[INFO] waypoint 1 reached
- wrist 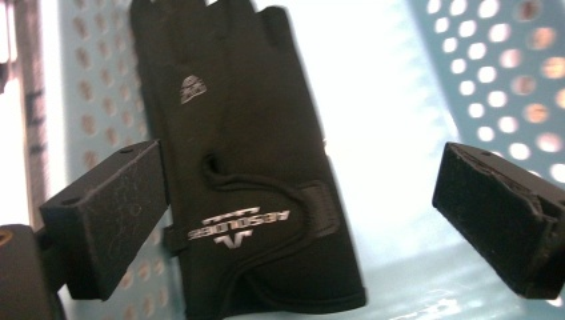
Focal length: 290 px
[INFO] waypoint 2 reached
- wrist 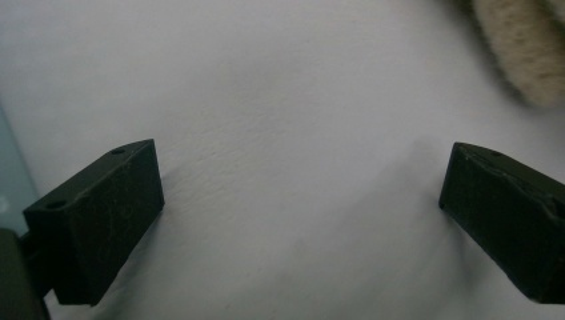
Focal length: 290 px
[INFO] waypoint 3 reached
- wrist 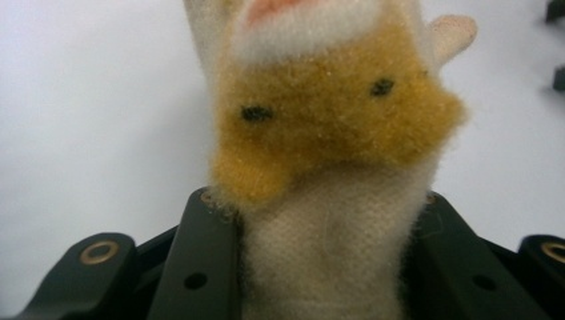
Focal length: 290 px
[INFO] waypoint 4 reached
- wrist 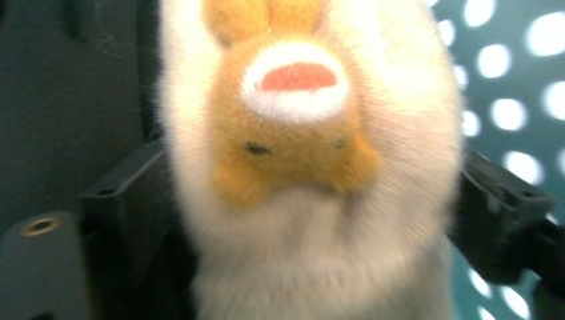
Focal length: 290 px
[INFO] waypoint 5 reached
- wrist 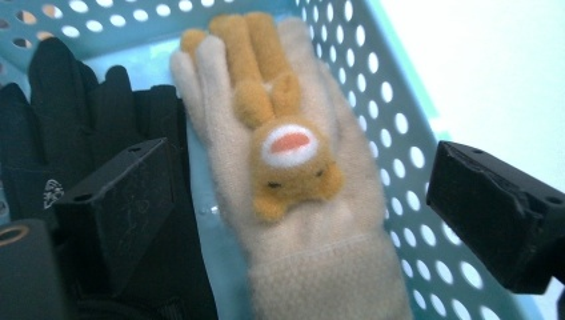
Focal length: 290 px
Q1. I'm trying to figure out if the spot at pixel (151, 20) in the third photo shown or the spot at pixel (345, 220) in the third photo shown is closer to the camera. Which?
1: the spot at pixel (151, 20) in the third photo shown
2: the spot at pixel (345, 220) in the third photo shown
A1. 2

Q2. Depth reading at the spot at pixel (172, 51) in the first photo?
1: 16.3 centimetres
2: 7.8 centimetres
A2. 1

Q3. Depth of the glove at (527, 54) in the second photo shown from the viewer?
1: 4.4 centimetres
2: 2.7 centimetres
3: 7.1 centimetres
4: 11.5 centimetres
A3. 4

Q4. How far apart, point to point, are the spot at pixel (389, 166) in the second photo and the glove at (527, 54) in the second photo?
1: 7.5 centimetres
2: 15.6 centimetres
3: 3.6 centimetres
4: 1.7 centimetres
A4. 1

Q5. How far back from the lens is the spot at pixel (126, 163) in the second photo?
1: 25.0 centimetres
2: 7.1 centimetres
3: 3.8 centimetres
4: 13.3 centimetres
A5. 2

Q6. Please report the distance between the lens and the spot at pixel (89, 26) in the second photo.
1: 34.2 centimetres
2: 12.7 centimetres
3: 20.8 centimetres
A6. 2

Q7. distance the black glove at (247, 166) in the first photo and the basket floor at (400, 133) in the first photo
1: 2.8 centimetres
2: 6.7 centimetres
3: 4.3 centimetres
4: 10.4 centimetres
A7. 4

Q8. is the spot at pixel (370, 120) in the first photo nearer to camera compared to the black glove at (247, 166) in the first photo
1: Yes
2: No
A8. 2

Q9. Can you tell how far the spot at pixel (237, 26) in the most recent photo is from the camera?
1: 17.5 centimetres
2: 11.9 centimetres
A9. 1

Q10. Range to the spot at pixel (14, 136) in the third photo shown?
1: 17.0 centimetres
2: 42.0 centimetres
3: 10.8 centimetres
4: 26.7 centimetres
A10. 1

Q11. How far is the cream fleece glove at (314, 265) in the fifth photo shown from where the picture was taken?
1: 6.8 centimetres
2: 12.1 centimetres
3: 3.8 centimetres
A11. 2

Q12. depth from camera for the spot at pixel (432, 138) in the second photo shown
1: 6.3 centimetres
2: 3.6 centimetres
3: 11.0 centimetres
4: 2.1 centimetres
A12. 3

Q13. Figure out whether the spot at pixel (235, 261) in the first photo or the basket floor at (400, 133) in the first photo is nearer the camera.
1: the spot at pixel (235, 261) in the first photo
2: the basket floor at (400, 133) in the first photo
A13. 1

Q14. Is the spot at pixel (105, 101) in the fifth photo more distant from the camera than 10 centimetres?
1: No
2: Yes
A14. 2

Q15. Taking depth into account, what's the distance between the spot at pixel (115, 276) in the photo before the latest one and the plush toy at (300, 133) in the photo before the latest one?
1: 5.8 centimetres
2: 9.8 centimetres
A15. 1

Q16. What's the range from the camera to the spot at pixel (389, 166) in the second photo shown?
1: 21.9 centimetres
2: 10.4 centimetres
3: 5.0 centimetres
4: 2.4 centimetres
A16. 2

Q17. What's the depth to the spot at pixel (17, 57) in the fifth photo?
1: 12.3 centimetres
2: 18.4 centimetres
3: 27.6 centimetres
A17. 2

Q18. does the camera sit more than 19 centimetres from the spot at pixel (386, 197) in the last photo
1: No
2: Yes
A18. 1

